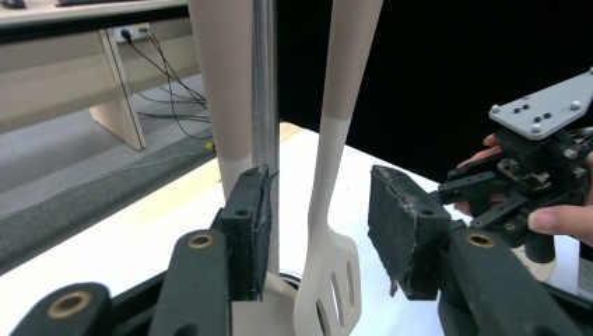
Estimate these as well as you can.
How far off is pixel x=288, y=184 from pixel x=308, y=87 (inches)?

39.9

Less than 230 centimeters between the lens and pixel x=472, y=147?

yes

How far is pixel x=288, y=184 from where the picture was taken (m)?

0.535

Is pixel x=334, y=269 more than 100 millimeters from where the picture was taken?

yes

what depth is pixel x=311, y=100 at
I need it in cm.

148.4

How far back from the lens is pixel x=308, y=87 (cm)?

145.7

